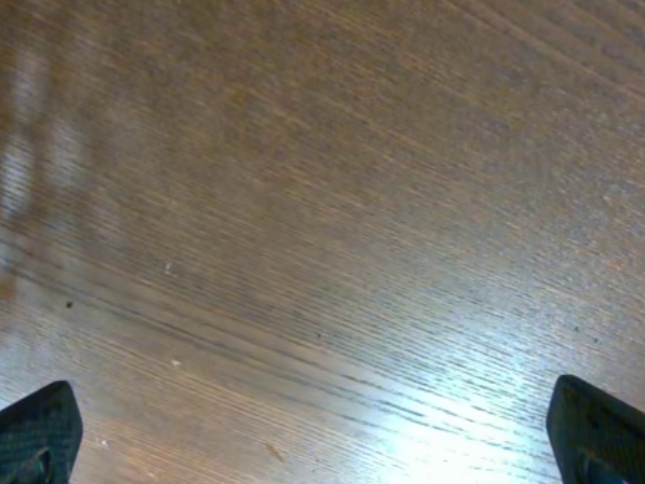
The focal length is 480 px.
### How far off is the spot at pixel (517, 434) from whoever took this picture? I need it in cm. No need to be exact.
22 cm.

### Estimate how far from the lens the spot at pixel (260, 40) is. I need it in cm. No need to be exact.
17 cm.

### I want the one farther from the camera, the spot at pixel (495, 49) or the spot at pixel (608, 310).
The spot at pixel (608, 310).

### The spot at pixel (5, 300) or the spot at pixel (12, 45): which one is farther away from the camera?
The spot at pixel (5, 300).

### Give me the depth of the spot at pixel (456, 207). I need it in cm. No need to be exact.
18 cm.

